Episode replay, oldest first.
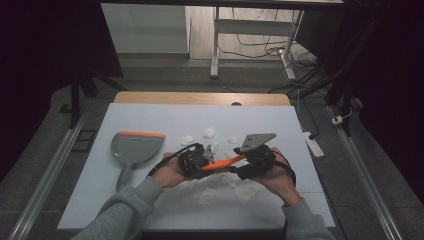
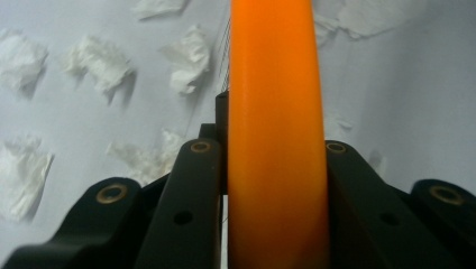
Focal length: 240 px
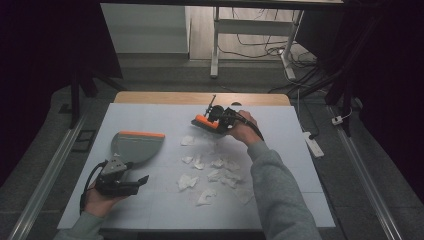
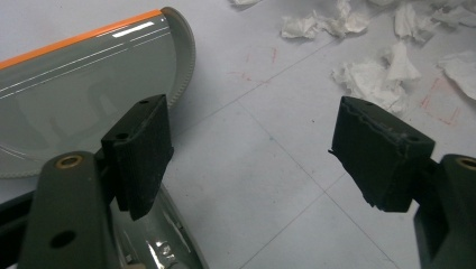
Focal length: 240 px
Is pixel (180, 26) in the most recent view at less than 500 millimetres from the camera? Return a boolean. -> true
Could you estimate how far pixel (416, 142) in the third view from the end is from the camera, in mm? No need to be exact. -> 154
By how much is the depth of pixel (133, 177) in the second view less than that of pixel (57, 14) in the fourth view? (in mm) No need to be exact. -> 71
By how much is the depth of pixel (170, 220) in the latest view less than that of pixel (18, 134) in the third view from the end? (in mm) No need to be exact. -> 40
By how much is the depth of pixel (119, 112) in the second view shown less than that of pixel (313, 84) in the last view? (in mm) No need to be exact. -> 28
